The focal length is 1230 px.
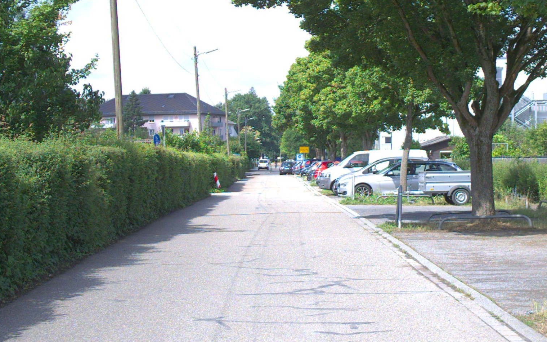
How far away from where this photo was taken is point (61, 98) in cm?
2217

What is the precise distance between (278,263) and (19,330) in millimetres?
6988

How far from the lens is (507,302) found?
1284 centimetres

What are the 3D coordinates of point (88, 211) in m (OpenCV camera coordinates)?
(-2.77, 0.60, 18.52)

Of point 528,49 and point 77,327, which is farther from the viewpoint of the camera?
point 528,49

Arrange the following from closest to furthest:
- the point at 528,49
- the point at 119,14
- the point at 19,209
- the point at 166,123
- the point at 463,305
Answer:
the point at 463,305 → the point at 19,209 → the point at 528,49 → the point at 119,14 → the point at 166,123

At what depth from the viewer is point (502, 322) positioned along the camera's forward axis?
11.3 metres

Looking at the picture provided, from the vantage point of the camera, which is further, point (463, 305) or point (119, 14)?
point (119, 14)

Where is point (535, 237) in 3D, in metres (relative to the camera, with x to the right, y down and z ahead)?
(4.77, 1.20, 22.43)

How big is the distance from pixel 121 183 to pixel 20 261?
7367mm

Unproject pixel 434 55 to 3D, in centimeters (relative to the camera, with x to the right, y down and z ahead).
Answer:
(329, -235, 2531)

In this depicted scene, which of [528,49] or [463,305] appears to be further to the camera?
[528,49]

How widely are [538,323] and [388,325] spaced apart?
4.41 ft

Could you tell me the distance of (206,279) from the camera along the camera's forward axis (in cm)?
1505

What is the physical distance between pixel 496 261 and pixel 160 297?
642cm

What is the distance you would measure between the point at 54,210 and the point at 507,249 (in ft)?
25.6

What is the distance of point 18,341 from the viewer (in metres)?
10.1

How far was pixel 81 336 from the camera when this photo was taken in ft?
34.1

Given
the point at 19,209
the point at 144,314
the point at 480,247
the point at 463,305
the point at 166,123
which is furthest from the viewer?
the point at 166,123

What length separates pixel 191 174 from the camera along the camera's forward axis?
36750mm

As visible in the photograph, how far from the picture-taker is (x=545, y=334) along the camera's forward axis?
34.2 ft

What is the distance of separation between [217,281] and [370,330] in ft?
14.7

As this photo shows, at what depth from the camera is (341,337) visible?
10433 millimetres
